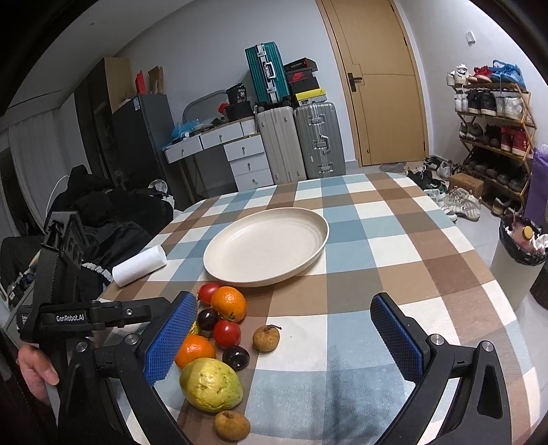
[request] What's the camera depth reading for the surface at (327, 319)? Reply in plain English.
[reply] Roughly 19.9cm.
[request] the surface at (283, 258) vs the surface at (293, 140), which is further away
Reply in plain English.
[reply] The surface at (293, 140) is farther.
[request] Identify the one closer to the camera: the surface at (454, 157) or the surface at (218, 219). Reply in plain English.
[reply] The surface at (218, 219) is nearer.
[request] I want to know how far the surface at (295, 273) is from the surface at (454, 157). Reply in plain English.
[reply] Close to 235.4cm.
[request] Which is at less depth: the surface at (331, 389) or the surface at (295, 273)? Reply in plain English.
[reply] The surface at (331, 389) is the nearer one.
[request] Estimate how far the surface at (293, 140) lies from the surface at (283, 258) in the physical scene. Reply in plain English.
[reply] Around 158.3cm.
